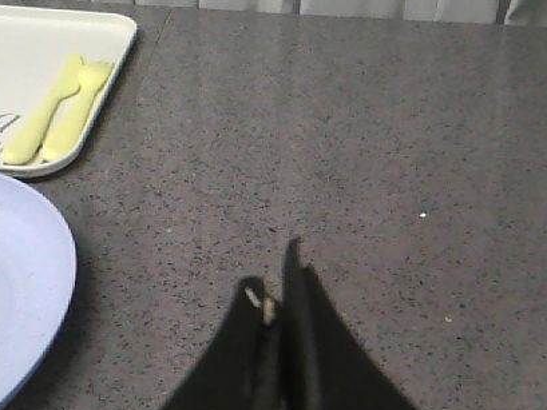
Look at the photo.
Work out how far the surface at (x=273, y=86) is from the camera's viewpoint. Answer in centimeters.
The camera is 59 cm from the surface at (x=273, y=86).
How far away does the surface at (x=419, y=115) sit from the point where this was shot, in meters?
It's roughly 0.56 m from the lens.
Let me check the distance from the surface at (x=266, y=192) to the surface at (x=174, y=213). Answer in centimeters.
Roughly 7 cm in a straight line.
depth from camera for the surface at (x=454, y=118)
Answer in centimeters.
Approximately 56 cm.
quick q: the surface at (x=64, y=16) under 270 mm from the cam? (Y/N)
N
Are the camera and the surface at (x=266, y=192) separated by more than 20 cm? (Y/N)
Y
